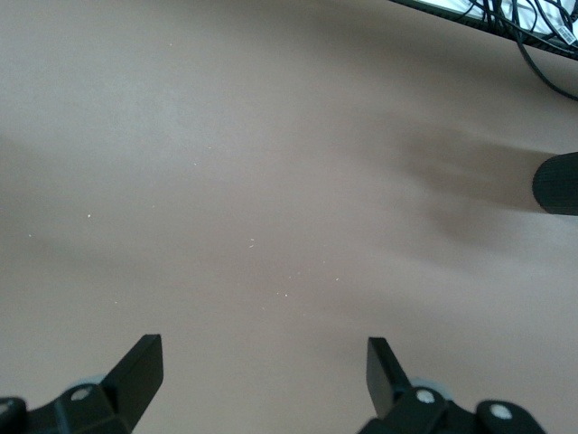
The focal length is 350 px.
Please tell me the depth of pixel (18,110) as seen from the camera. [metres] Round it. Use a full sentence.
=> The range from the camera to pixel (18,110) is 0.55 metres.
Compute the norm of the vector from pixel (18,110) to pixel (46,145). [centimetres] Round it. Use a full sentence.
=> distance from pixel (18,110) to pixel (46,145) is roughly 7 centimetres
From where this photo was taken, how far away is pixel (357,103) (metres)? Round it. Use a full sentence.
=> In camera coordinates, pixel (357,103) has a depth of 0.55 metres.
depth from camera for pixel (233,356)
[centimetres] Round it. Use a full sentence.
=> The camera sees pixel (233,356) at a depth of 58 centimetres.
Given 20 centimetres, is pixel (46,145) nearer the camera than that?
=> nope
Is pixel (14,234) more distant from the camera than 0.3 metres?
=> yep
